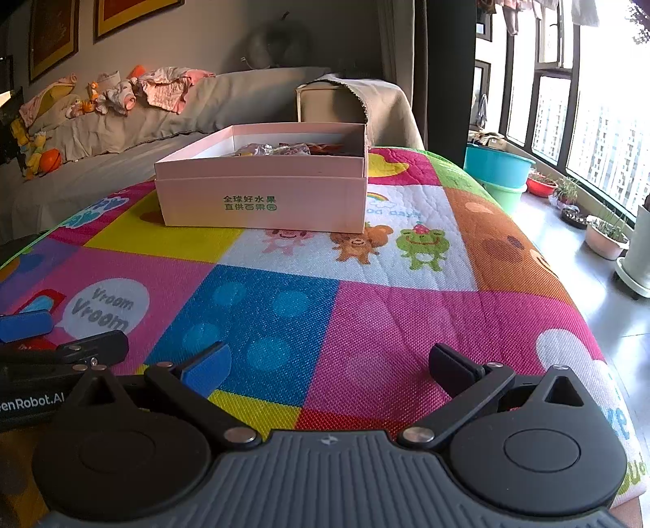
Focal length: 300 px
Query: Compute the depth of the spot at [530, 130] in camera coordinates. [cm]
Result: 246.9 cm.
Query: Looking at this photo, is the spot at [240, 72] farther from the camera than the spot at [404, 189]?
Result: Yes.
Query: Distance from the spot at [159, 119] to the spot at [240, 72] (cm)?
Result: 45.8 cm.
Query: How far is the spot at [157, 255] away from the spot at [530, 130] (cm)?
Result: 355.6 cm.
Query: Of the two, the spot at [299, 519] and the spot at [157, 255], which one is farther back?
Result: The spot at [157, 255].
Query: Give the 3D distance separating the spot at [299, 519] and the spot at [404, 189]. [cm]
Result: 36.0 cm.
Query: I'm checking: the spot at [159, 119] further than 200 cm from the camera?
Result: No.
Query: distance from camera to the spot at [109, 90] (cm)?
Result: 104.7 cm.
